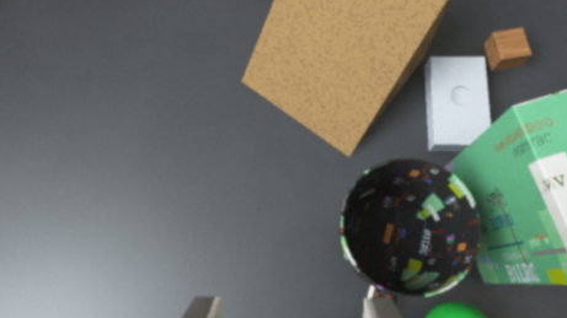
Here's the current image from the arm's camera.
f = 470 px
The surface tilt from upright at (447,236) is 5°.
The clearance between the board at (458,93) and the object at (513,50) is 0.4 inches.
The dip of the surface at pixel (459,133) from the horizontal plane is 0°.
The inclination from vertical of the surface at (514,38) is 90°.
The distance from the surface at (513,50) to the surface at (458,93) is 2.0 inches.
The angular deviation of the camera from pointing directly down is 15°.
